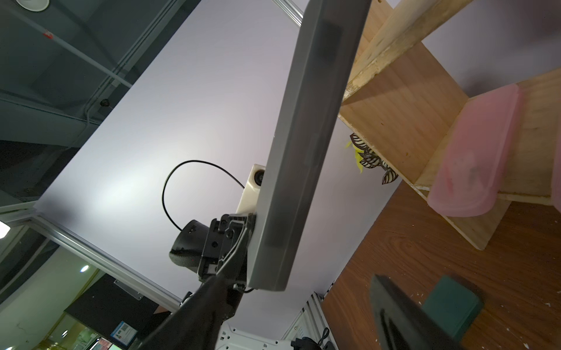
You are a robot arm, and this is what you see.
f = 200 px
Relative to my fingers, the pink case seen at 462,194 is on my right.
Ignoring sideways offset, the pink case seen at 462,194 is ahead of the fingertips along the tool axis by 6 in.
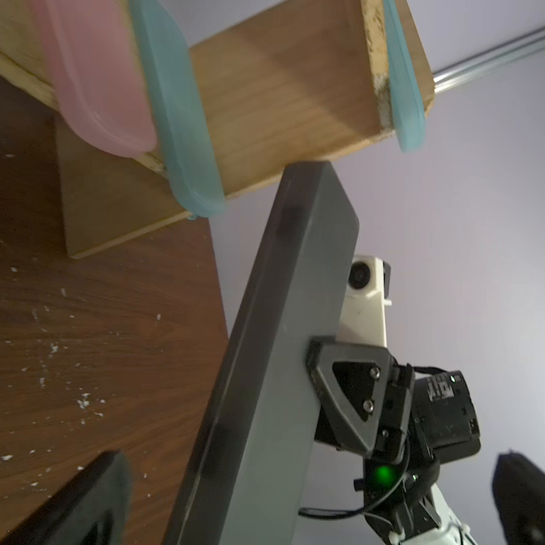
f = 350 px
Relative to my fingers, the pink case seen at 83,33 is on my left.
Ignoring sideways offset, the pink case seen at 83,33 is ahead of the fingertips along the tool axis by 9 in.
